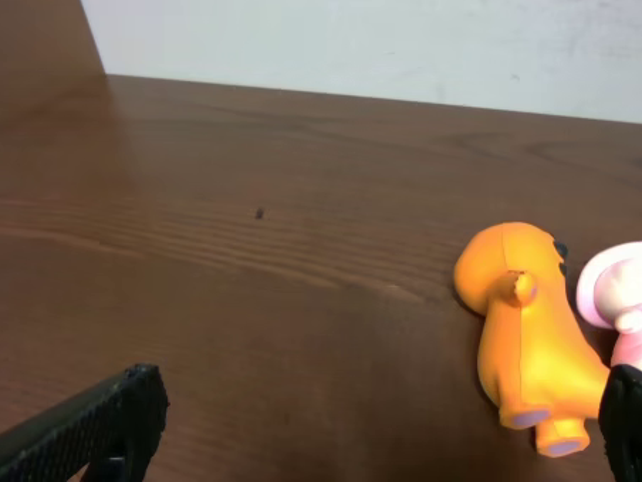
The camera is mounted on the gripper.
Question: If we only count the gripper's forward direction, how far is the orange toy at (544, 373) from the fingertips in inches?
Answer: Counting only the direction the gripper points, the orange toy at (544, 373) is ahead of the jaw tips by 3.9 in.

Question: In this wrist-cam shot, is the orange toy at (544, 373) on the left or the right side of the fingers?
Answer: For alignment with the orange toy at (544, 373), the direction of travel is right.

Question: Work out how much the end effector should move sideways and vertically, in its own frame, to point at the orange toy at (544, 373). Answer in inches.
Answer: To line the gripper up with the orange toy at (544, 373) in its own frame, it should move 3.2 in to the right and 3.5 in down.

